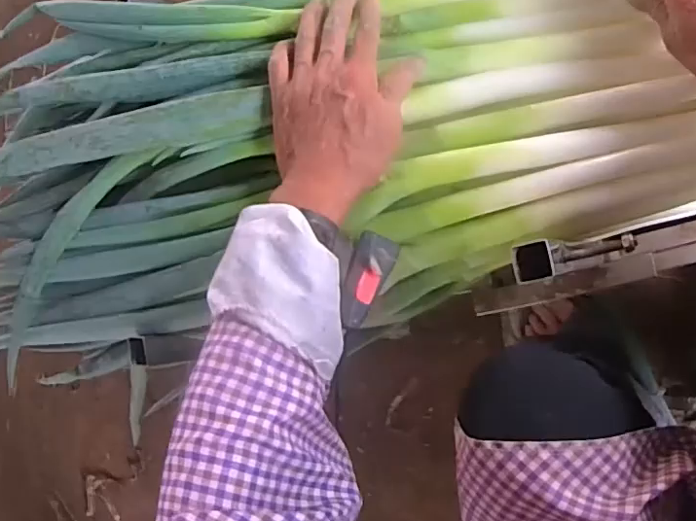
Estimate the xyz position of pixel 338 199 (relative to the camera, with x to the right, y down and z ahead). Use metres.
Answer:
(-0.006, -0.040, 0.402)

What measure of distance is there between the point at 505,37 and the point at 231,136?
9.27 inches

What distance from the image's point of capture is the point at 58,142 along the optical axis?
1.624 feet

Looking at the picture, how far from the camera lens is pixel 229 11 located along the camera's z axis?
495 millimetres

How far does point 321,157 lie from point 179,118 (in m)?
0.148

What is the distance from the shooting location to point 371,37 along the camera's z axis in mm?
431

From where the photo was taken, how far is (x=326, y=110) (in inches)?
16.22

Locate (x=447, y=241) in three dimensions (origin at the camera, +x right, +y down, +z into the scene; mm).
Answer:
(74, -15, 444)

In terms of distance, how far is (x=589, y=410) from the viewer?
0.329 metres

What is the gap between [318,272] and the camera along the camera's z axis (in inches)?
14.25

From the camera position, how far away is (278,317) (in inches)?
13.98

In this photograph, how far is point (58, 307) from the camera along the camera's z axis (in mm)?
581

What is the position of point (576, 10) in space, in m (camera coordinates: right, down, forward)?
(0.176, -0.198, 0.418)

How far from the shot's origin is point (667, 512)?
1.064 ft
